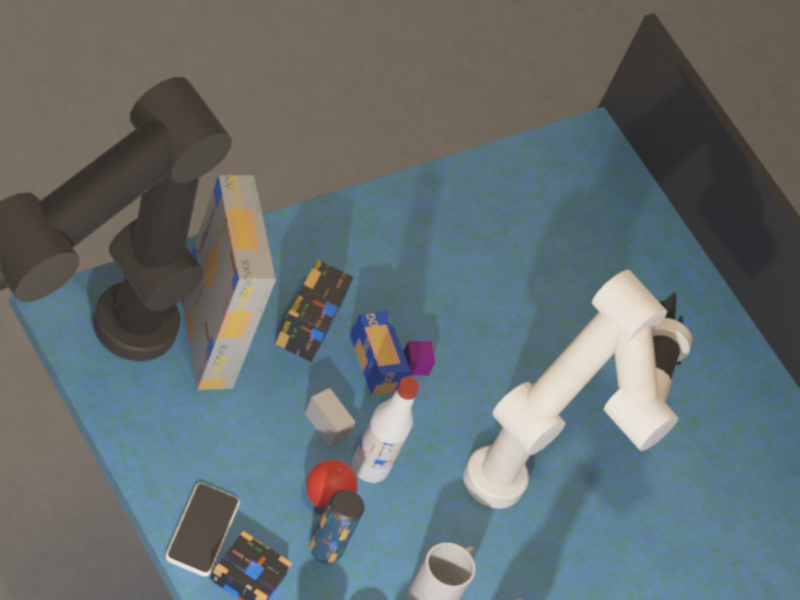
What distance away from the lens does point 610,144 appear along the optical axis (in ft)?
15.295

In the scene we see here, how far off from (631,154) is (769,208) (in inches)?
13.85

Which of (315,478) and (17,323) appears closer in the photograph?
(315,478)

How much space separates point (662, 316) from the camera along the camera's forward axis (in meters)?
3.948

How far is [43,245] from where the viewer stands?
11.727ft

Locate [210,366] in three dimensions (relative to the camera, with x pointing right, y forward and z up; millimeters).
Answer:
(-288, 4102, -101)

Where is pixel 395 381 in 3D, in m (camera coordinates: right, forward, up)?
(-0.007, 4.215, -0.127)

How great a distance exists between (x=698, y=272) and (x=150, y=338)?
0.982 m

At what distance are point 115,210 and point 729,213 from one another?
48.86 inches

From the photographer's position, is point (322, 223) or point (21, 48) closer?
point (322, 223)

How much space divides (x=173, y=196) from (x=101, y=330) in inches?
15.04

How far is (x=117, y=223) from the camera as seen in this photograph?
507.2 cm

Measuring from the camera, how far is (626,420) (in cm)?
395.1

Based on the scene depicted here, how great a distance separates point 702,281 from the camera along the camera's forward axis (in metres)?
4.541

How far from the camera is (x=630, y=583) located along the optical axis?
13.646 ft

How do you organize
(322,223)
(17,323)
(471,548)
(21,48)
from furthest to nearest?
(21,48), (17,323), (322,223), (471,548)

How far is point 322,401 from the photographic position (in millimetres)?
4141
